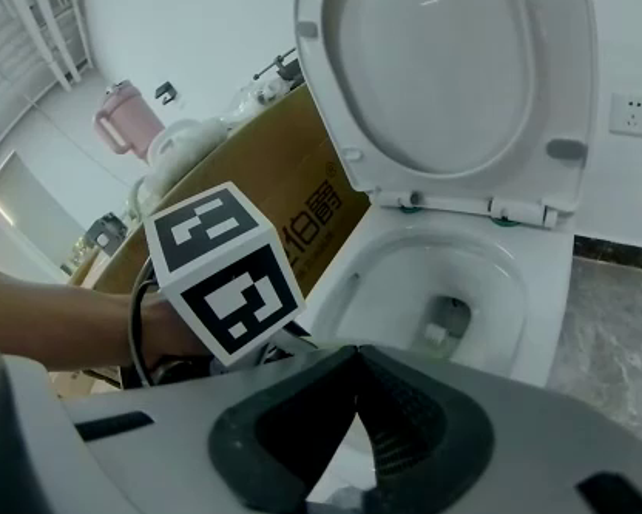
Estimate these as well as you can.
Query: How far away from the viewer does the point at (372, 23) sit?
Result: 7.5 inches
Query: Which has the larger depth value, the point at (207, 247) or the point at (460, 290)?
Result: The point at (460, 290)
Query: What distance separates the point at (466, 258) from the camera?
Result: 13.6 inches
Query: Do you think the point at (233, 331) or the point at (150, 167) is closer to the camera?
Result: The point at (233, 331)
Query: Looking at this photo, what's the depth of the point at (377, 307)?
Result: 17.3 inches
